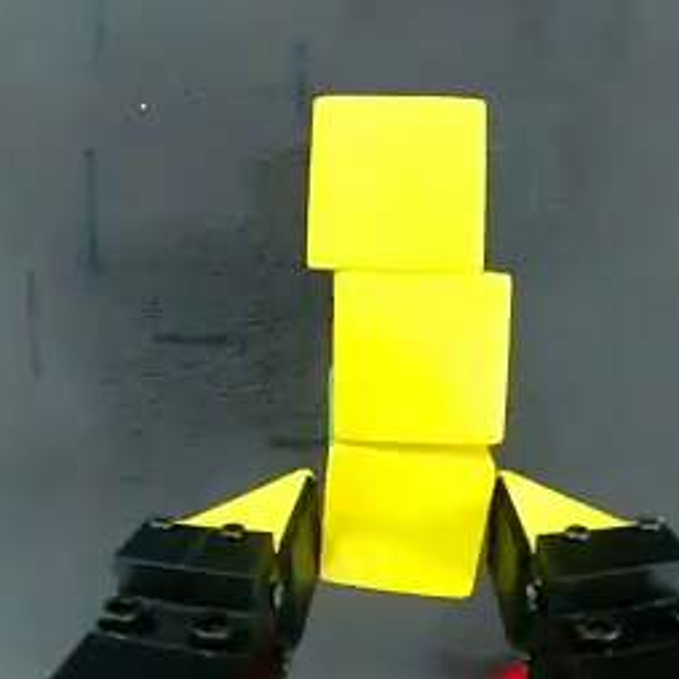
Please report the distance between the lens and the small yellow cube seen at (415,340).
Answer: Measured from the camera, the small yellow cube seen at (415,340) is 97 mm away.
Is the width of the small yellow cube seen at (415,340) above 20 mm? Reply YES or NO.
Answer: YES
